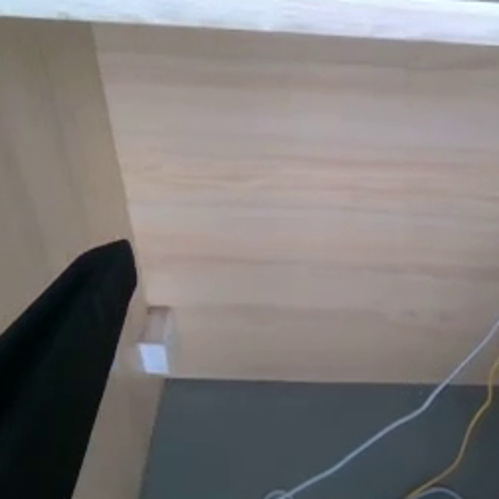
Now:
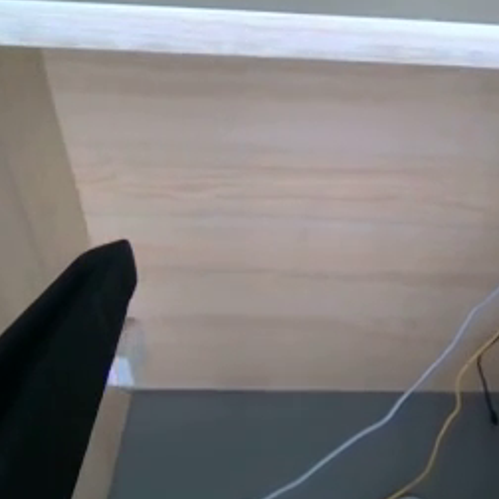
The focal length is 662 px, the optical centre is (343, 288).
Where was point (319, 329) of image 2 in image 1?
[353, 321]
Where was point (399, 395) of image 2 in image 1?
[432, 387]
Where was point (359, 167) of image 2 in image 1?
[401, 159]
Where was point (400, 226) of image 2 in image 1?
[439, 219]
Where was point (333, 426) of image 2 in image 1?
[363, 417]
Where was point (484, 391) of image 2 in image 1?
out of view
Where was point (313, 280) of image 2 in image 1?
[349, 271]
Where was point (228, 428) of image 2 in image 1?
[260, 418]
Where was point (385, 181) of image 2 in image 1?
[425, 173]
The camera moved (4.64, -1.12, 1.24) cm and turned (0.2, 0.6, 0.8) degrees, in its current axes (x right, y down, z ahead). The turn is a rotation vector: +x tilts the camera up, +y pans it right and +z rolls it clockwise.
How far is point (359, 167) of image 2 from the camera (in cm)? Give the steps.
Match in image 1: (401, 159)
Lens distortion: small
Without the rotation = (401, 159) rotated by (-0.2, -0.6, -0.8) degrees = (392, 161)
Parallax in x = 392 − 359 = 33 px
Pixels from centre = 392 − 343 = 49 px
Depth = (focal length × move right − pixels from centre × move ahead) ÷ parallax = (662 × 4.64 − 49 × 1.24) ÷ 33 = (3071.68 − 60.76) ÷ 33 = 3010.92 ÷ 33 = 91.2 cm
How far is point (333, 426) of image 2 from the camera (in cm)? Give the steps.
Match in image 1: (363, 417)
Lens distortion: small
Without the rotation = (363, 417) rotated by (-0.2, -0.6, -0.8) degrees = (358, 419)
Parallax in x = 358 − 333 = 25 px
Pixels from centre = 358 − 343 = 15 px
Depth = (focal length × move right − pixels from centre × move ahead) ÷ parallax = (662 × 4.64 − 15 × 1.24) ÷ 25 = (3071.68 − 18.6) ÷ 25 = 3053.08 ÷ 25 = 122.1 cm
